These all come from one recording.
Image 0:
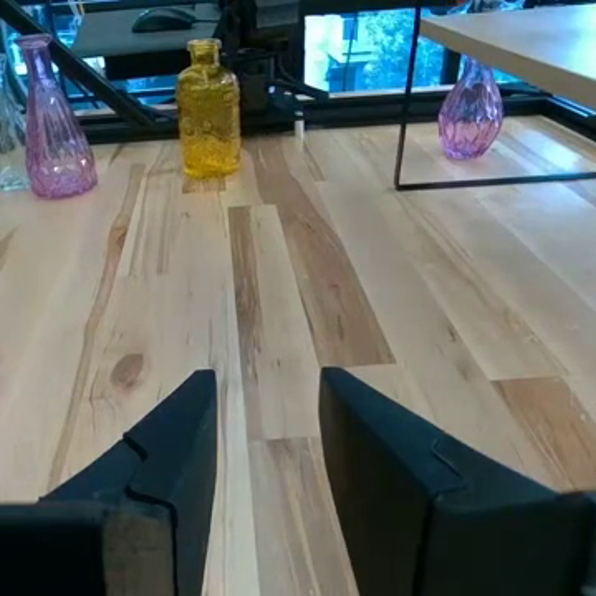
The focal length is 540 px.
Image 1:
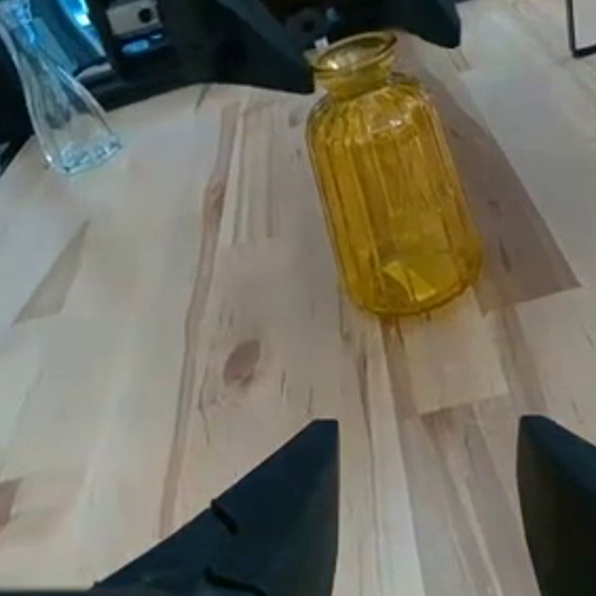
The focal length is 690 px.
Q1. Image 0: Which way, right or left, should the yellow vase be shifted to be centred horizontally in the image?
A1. right

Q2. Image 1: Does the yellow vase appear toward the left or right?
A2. right

